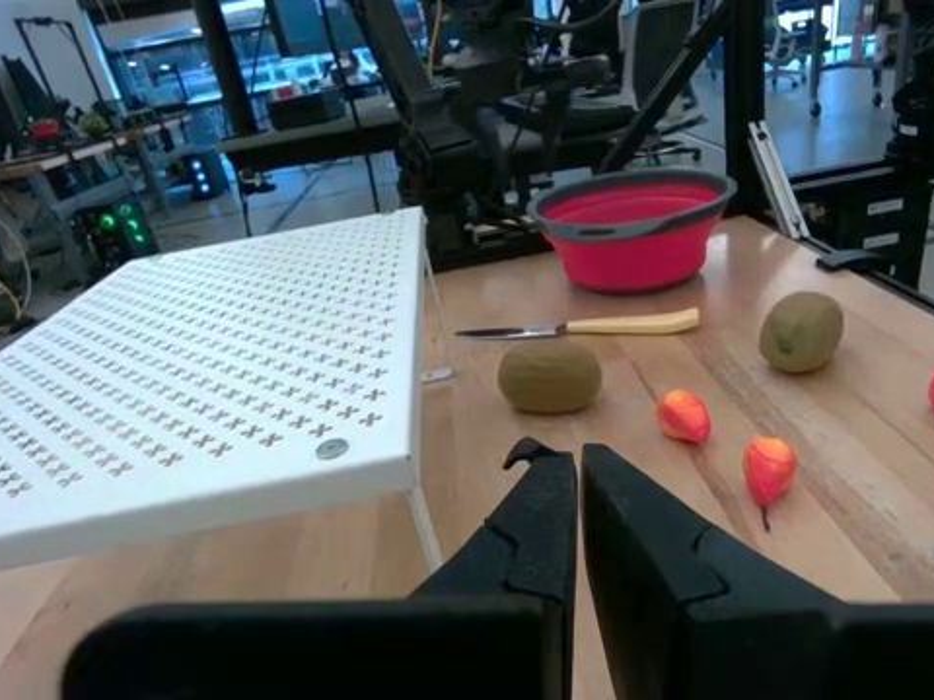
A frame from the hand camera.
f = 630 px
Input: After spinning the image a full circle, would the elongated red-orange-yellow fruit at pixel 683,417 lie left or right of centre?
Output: right
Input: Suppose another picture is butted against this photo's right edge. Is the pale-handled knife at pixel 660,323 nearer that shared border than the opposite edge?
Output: yes
